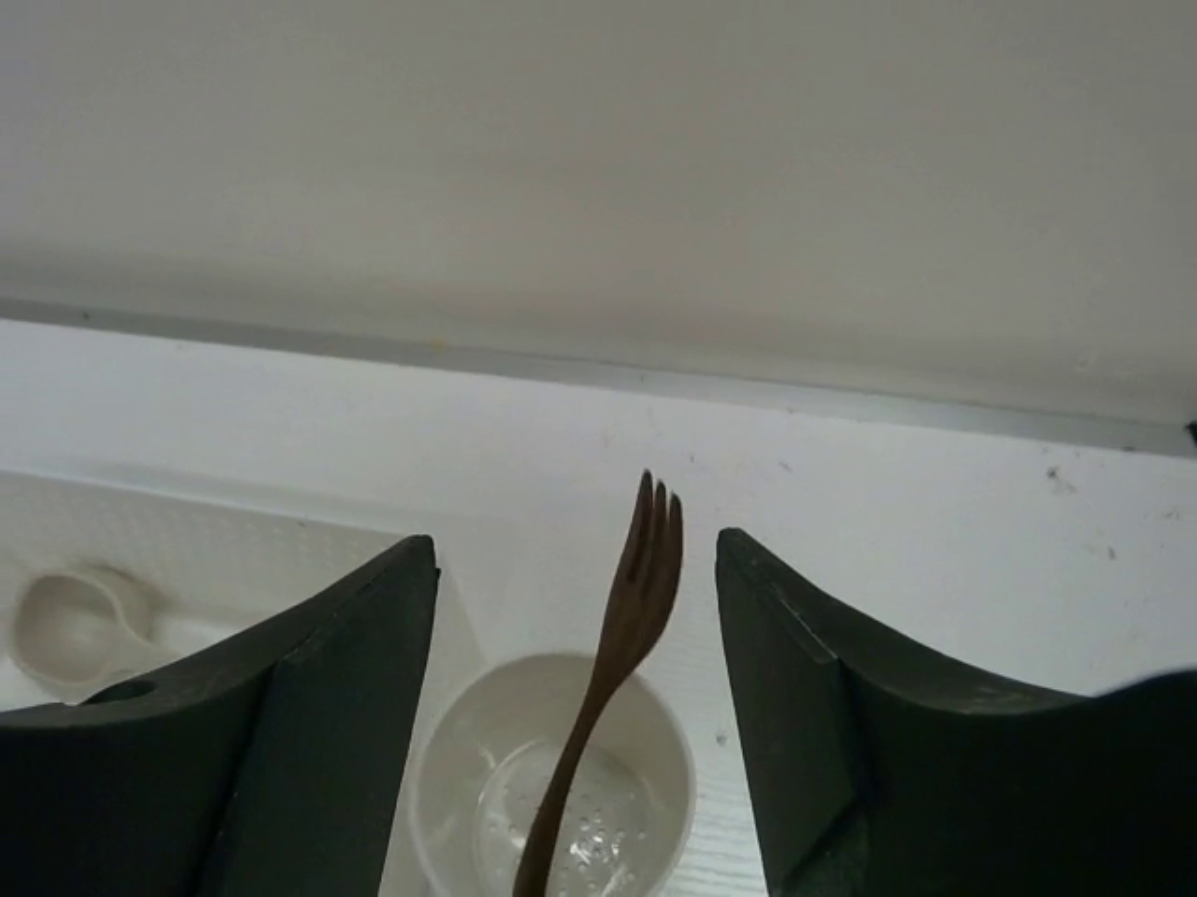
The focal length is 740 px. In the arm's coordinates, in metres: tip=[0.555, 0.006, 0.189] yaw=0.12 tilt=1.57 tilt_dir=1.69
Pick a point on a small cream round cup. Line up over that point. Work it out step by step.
Small cream round cup: pixel (434, 739)
Going straight down, the gripper lands at: (587, 778)
Offset right in the image ≈ -0.041 m
Offset up in the image ≈ -0.009 m, after correcting for the viewing angle (in raw pixels, the point is above the landing spot)
Image right, in the arm's axes = (cos(yaw), sin(yaw)) = (cos(0.12), sin(0.12)) = (0.993, 0.120)
Image up, in the arm's axes = (-sin(yaw), cos(yaw)) = (-0.120, 0.993)
Move = offset right · image right + offset up · image up = -0.041 · (0.993, 0.120) + (-0.009) · (-0.120, 0.993) = (-0.040, -0.014) m
Target = tip + move = (0.555, 0.006) + (-0.040, -0.014) = (0.515, -0.008) m
Distance to move = √((-0.040)² + (-0.014)²) = 0.042 m
Lined up before the move (within 0.02 m)? 0.042 ≥ 0.02, so no
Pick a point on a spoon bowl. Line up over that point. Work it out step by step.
Spoon bowl: pixel (66, 626)
Going straight down, the gripper lands at: (587, 778)
Offset right in the image ≈ -0.202 m
Offset up in the image ≈ 0.052 m
Image right, in the arm's axes = (cos(yaw), sin(yaw)) = (cos(0.12), sin(0.12)) = (0.993, 0.120)
Image up, in the arm's axes = (-sin(yaw), cos(yaw)) = (-0.120, 0.993)
Move = offset right · image right + offset up · image up = -0.202 · (0.993, 0.120) + 0.052 · (-0.120, 0.993) = (-0.207, 0.027) m
Target = tip + move = (0.555, 0.006) + (-0.207, 0.027) = (0.348, 0.033) m
Distance to move = √((-0.207)² + 0.027²) = 0.209 m
Lined up before the move (within 0.02 m)? 0.209 ≥ 0.02, so no
